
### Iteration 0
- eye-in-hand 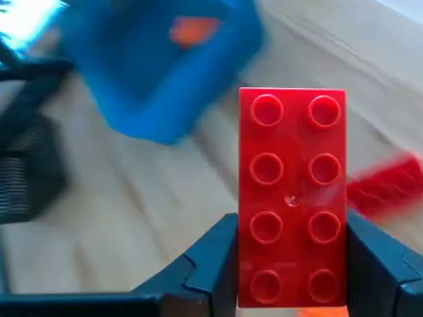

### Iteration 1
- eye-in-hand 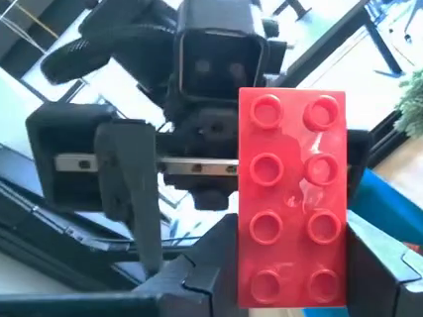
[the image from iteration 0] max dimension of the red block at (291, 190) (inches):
2.4
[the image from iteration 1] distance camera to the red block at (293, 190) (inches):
3.7
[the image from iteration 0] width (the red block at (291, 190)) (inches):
1.2
